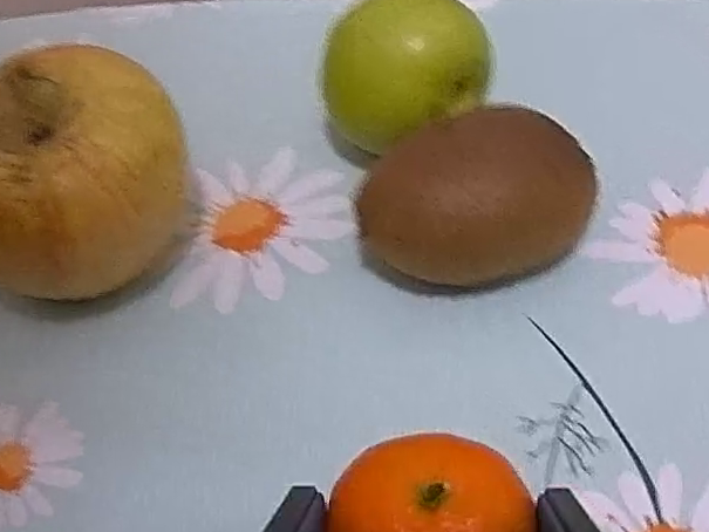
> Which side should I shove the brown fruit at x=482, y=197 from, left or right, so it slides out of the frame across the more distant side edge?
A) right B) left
A)
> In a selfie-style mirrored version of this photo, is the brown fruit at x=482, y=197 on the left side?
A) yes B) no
A)
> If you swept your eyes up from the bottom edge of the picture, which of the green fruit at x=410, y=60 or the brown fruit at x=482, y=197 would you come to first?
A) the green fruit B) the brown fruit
B)
